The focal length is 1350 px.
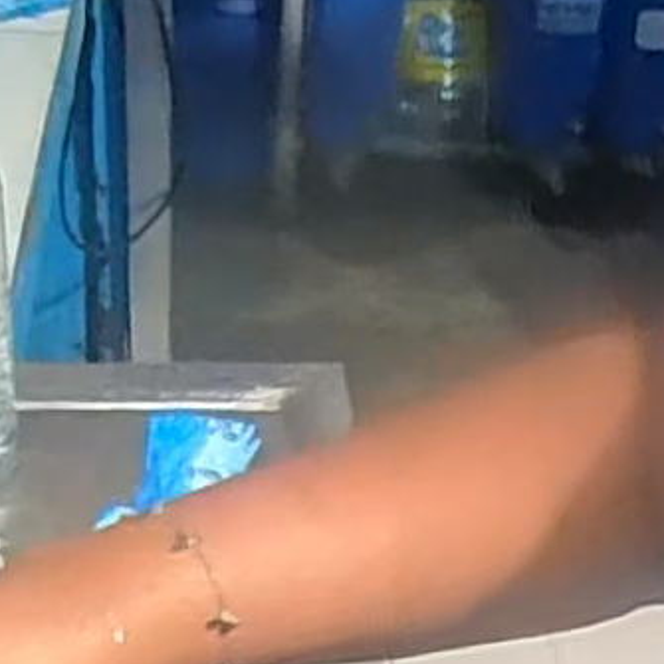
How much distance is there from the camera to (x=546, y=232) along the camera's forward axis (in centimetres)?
259.1

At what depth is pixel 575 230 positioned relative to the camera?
2.60m

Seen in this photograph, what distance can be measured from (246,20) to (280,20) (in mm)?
76

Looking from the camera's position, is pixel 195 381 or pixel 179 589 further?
pixel 195 381

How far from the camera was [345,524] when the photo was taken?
0.37 m

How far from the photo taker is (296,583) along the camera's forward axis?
1.140 feet

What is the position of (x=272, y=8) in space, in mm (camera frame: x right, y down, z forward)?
(-102, -553, 2309)

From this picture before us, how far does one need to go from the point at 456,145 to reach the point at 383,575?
2366 mm

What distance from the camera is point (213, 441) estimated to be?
2.424 ft

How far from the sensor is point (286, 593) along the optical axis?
344 millimetres

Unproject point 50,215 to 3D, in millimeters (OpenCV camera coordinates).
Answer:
(-339, -141, 1635)

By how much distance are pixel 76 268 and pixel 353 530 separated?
1.41m

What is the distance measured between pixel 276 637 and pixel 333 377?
43.9cm

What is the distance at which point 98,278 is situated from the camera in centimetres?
175.4

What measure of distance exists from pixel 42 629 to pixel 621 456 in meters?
0.18

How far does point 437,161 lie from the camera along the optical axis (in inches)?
105.79

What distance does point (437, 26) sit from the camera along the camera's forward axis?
2.48 metres

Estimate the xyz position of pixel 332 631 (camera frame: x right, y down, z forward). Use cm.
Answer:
(0.0, 7.8, 35.4)

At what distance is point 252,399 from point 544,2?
1904mm
